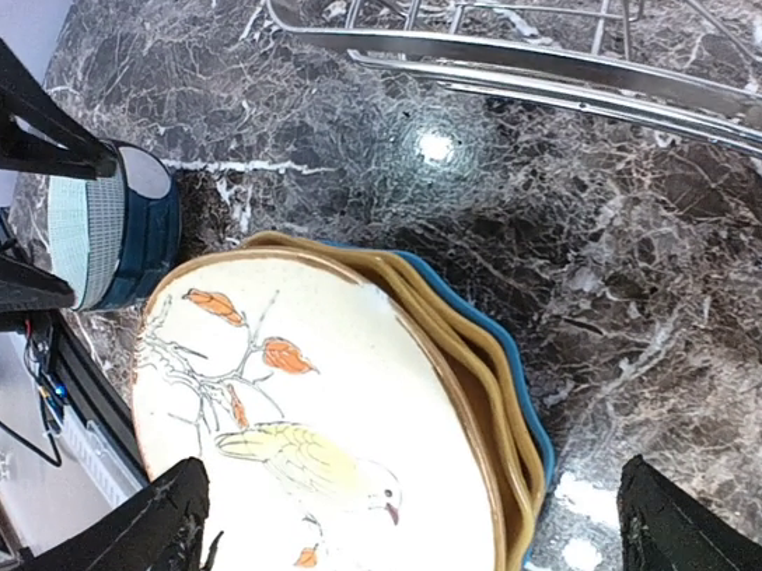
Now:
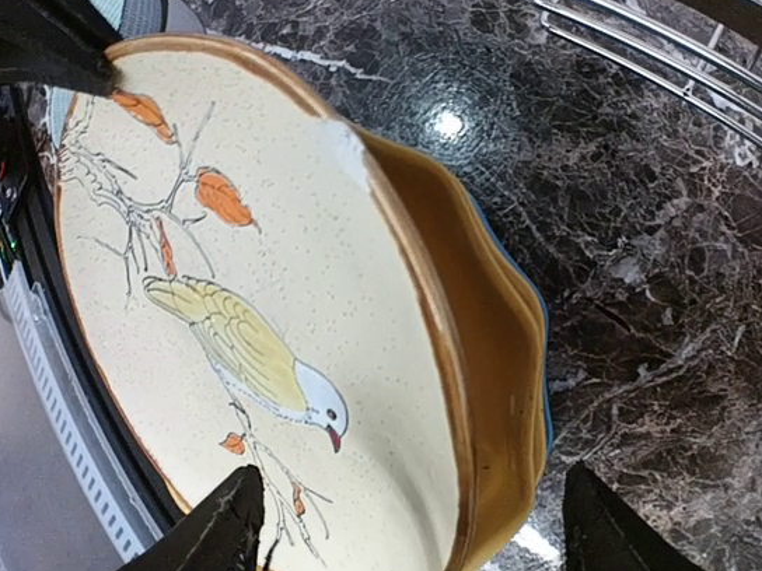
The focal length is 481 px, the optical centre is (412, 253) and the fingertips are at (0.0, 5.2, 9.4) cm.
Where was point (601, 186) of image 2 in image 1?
[539, 211]
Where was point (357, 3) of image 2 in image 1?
[285, 103]
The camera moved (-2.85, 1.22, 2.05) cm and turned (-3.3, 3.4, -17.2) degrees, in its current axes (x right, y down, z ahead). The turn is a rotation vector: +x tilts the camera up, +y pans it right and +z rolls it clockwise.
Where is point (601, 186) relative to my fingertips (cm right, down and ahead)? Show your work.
Same point in image 1: (539, 211)
Lens distortion: too large to triangulate
Depth by eye ≈ 18.0 cm
Right of the camera ≈ 7.5 cm
Down from the camera ≈ -2.6 cm
From the fingertips = (right, down, depth) − fingertips = (7.5, -2.6, 18.0) − (0.0, 5.2, 9.4) = (7.5, -7.8, 8.6) cm
Would closing now pinch that exact spot? no
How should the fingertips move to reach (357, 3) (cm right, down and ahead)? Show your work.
Same point in image 1: (285, 103)
Lens distortion: large, but it mostly cancels out here
With the camera's turn undone = (285, 103) rotated by (3.3, -3.4, 17.2) degrees = (308, 33)
Disparity in x = 308 − 357 = -49 px
Pixels from centre = 308 − 412 = -104 px
Depth = (focal length × move right − pixels from centre × move ahead) ÷ disparity = (481 × (-2.85) − (-104) × 2.05) ÷ (-49) = (-1370.85 − (-213.2)) ÷ (-49) = -1157.65 ÷ (-49) = 23.6 cm
Right of the camera ≈ -3.0 cm
Down from the camera ≈ -13.5 cm
From the fingertips = (right, down, depth) − fingertips = (-3.0, -13.5, 23.6) − (0.0, 5.2, 9.4) = (-3.0, -18.7, 14.2) cm
Would closing now pinch that exact spot? no
